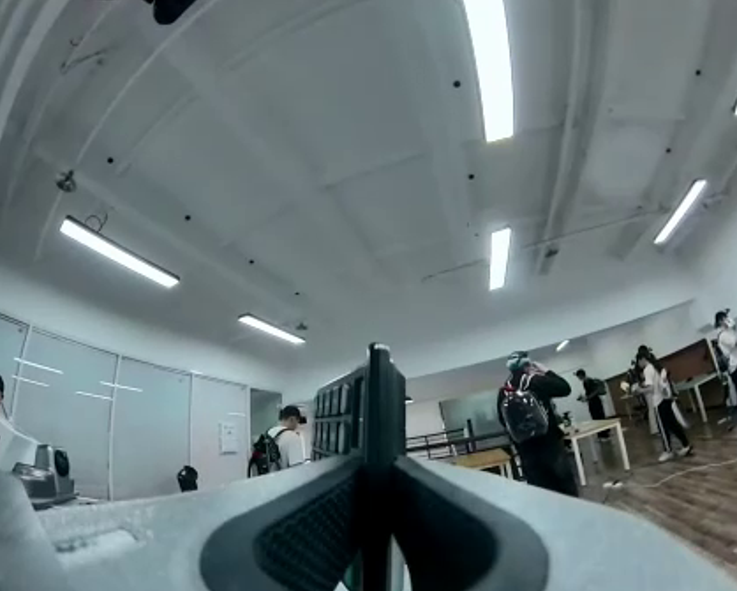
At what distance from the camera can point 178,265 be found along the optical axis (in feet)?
10.462

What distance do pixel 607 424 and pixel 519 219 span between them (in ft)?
9.882

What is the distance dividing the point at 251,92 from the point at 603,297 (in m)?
5.292

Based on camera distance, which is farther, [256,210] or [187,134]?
[256,210]

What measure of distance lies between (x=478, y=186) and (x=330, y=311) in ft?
10.752

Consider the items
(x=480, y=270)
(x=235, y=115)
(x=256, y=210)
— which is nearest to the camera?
(x=235, y=115)

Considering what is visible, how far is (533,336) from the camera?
375.7cm

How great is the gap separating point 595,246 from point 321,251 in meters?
4.250

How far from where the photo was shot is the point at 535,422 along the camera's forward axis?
1612 millimetres

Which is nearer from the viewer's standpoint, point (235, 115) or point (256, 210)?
point (235, 115)

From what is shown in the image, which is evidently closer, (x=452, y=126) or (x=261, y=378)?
(x=452, y=126)

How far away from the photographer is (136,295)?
293.5cm

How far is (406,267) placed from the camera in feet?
13.042

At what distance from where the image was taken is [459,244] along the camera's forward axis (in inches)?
141.73

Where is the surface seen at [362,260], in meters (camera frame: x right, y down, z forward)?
(-0.088, -0.498, 3.752)

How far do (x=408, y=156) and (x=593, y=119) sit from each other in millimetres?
1802

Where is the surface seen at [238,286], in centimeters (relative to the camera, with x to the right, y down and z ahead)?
(-192.9, -15.5, 378.4)

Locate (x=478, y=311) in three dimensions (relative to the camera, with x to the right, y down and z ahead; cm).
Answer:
(185.7, 24.8, 426.0)

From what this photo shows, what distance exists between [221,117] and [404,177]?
1.765 meters

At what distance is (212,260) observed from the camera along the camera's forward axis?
3.168 meters

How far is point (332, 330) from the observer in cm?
516.1

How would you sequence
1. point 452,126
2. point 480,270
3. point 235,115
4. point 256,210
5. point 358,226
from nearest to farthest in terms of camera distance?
point 235,115 < point 452,126 < point 256,210 < point 358,226 < point 480,270

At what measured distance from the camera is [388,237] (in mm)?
3393
